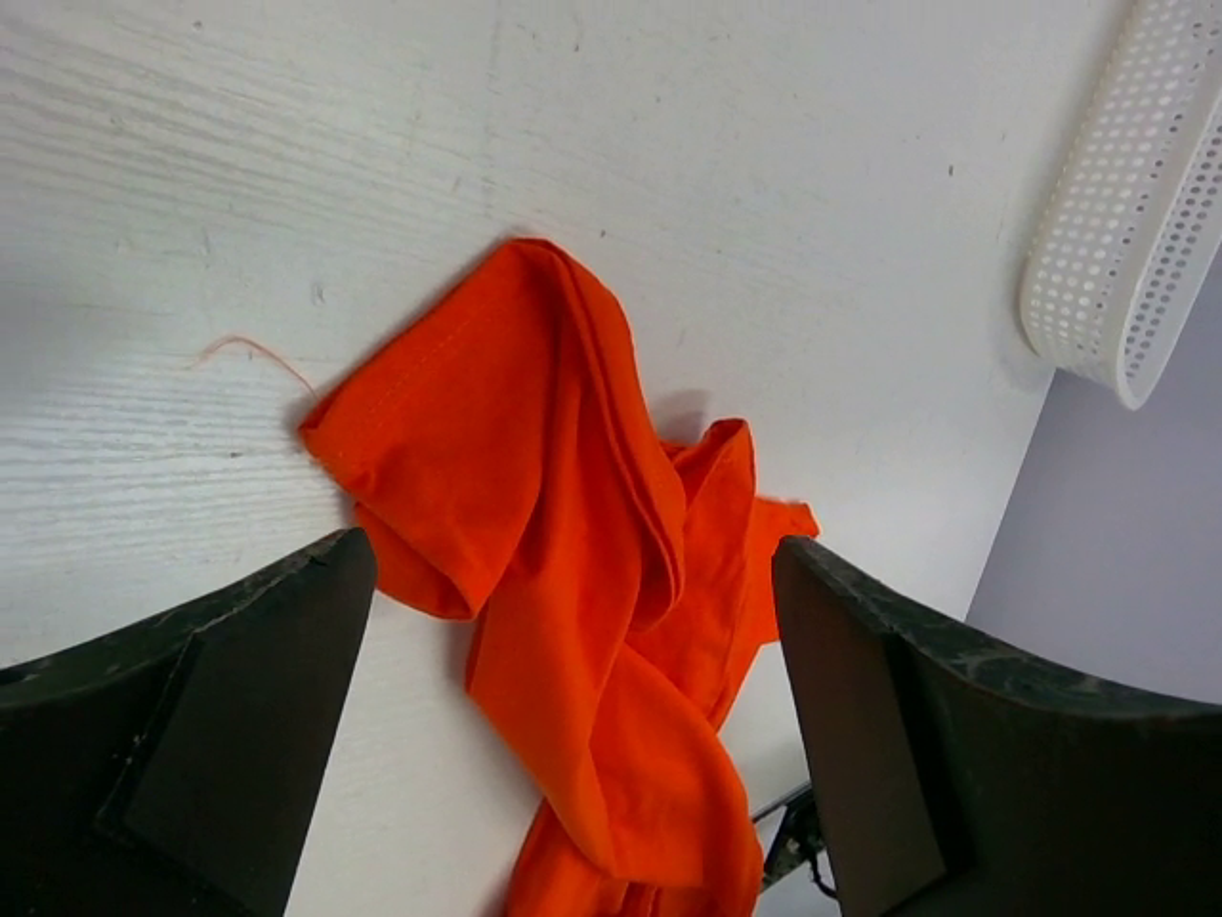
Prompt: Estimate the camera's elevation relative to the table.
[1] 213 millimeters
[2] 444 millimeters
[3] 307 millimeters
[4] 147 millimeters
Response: [1]

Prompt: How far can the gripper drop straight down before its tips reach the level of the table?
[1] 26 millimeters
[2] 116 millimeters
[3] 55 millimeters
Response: [2]

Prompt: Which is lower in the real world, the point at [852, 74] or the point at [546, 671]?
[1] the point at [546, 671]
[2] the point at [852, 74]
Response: [2]

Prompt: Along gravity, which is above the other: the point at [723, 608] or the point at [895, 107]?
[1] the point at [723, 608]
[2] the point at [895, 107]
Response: [1]

